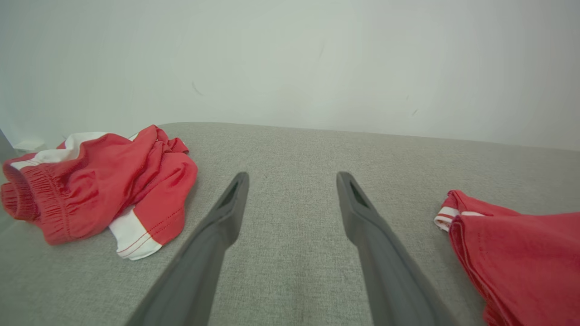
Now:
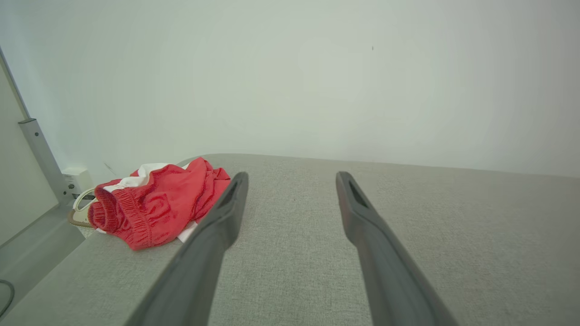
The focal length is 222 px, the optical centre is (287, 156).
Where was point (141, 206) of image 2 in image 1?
[63, 188]
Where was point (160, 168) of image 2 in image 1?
[96, 138]
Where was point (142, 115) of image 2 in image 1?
[95, 78]
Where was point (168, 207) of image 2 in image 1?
[96, 189]
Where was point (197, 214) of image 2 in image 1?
[136, 198]
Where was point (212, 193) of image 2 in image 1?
[157, 169]
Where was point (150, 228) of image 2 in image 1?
[68, 217]
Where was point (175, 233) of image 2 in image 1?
[102, 223]
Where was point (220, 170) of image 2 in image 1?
[176, 141]
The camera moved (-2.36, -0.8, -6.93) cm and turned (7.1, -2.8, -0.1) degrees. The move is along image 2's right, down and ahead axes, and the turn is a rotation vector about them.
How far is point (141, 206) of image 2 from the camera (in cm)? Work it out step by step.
Match in image 1: (63, 188)
Lens distortion: too large to triangulate
Estimated depth: about 29.1 cm
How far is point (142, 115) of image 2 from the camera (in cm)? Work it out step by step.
Match in image 1: (95, 78)
Lens distortion: too large to triangulate
Estimated depth: about 66.5 cm
